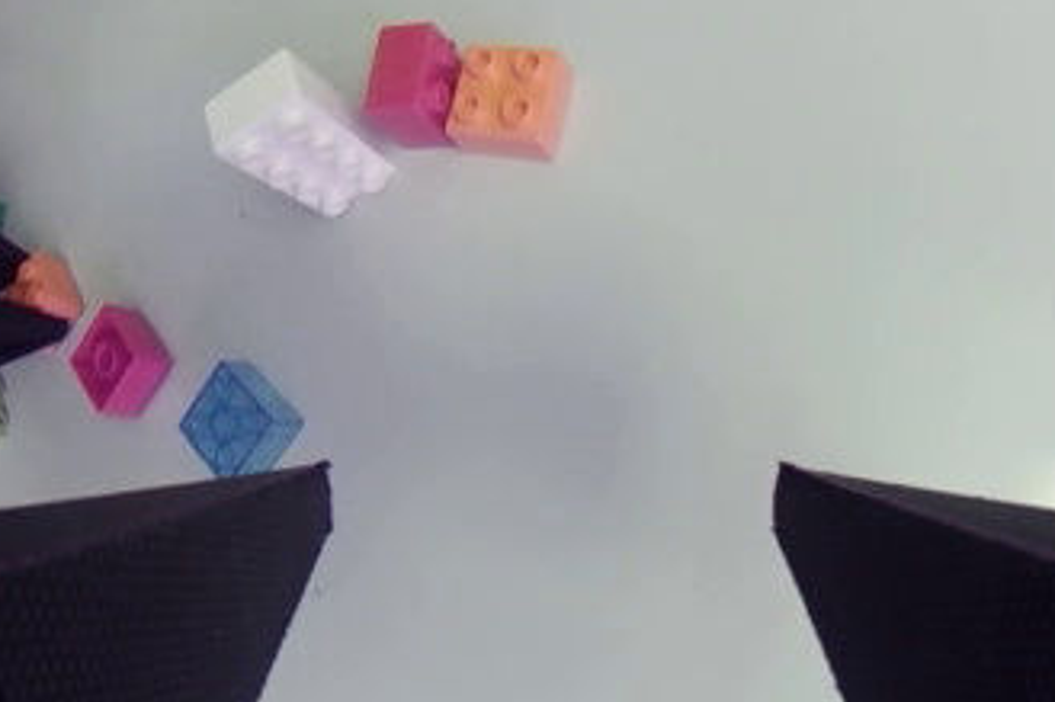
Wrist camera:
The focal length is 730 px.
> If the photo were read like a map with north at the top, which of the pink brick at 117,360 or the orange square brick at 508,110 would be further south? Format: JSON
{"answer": "the pink brick"}
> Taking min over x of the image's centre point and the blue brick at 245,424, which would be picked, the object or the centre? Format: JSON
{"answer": "the object"}
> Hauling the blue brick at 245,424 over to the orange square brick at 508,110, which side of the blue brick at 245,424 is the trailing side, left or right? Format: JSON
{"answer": "left"}
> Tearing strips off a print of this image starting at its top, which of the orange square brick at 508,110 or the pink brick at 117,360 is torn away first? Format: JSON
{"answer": "the orange square brick"}
